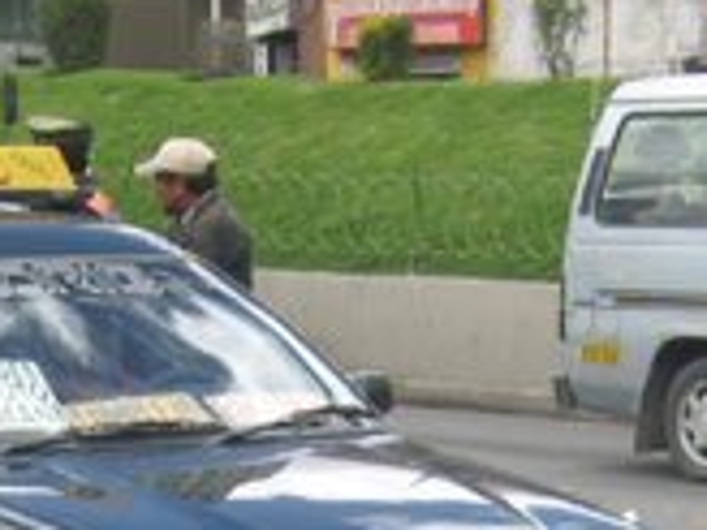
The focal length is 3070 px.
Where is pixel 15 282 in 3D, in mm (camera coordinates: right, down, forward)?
(-890, 45, 8043)

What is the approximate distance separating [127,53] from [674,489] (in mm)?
53011

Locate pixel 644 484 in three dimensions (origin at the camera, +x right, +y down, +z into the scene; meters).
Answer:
(1.50, 1.13, 15.80)

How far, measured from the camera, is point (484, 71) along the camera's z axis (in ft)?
127

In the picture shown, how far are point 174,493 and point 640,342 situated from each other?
9168 mm

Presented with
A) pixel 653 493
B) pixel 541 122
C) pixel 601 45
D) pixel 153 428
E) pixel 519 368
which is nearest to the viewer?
pixel 153 428

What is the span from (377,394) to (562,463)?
8.83m

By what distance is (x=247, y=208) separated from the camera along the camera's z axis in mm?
24586

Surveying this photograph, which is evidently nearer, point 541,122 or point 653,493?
point 653,493

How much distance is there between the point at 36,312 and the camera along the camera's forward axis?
26.1ft

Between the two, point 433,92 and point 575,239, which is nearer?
point 575,239

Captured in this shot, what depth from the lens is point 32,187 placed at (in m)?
8.92

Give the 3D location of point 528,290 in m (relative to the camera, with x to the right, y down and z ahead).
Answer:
(1.19, 0.18, 21.03)

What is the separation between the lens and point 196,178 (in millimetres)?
13034

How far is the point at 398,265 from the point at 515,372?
6.10 feet

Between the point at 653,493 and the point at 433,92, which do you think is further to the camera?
the point at 433,92

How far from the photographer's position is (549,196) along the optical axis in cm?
2296

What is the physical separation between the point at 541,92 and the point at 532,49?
27.1 ft

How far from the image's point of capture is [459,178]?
2324 cm

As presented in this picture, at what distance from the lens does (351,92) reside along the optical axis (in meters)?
31.7

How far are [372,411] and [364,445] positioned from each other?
0.47 metres

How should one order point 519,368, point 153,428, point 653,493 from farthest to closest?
point 519,368 → point 653,493 → point 153,428

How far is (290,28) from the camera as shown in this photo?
45.1 metres
